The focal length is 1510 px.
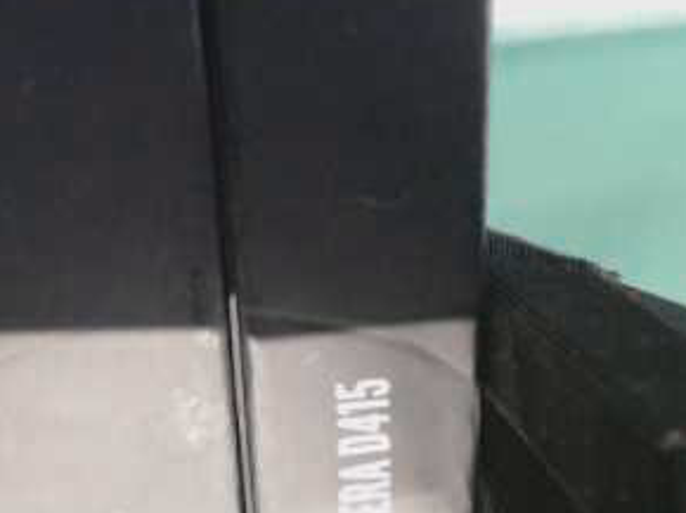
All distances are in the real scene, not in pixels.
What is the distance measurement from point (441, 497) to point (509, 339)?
0.054 ft

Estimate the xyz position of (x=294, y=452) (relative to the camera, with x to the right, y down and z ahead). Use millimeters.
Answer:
(-4, 17, 134)

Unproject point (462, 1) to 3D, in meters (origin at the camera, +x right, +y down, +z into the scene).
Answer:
(0.009, -0.018, 0.110)

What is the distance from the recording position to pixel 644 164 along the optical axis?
0.461 metres

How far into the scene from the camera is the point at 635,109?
449mm

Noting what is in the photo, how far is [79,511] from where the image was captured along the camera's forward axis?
13.5 cm

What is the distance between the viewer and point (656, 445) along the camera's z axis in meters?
0.101

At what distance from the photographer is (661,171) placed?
1.520 ft

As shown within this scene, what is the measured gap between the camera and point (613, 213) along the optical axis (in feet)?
1.539

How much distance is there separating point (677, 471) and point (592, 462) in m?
0.017

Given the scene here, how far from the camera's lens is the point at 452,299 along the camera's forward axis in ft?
0.414

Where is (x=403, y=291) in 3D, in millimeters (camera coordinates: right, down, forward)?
(5, 3, 125)

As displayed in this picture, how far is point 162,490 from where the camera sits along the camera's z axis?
0.441 ft

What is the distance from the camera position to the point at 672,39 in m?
0.438
